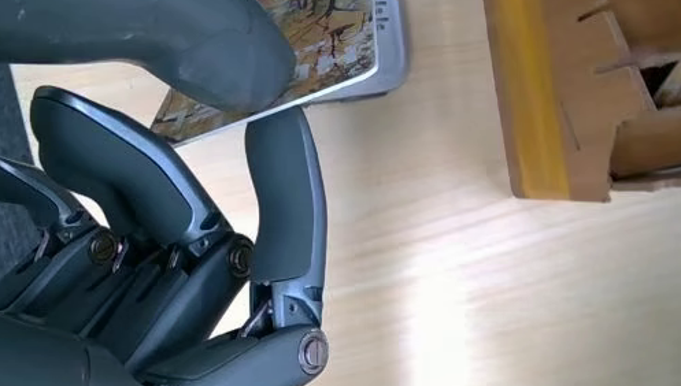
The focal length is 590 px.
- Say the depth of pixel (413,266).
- 337 mm.
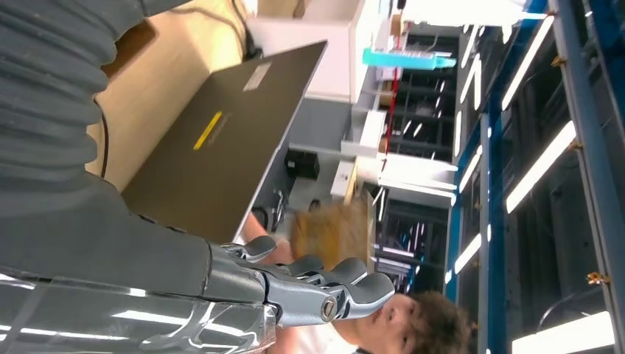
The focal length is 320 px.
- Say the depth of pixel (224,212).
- 316 mm.
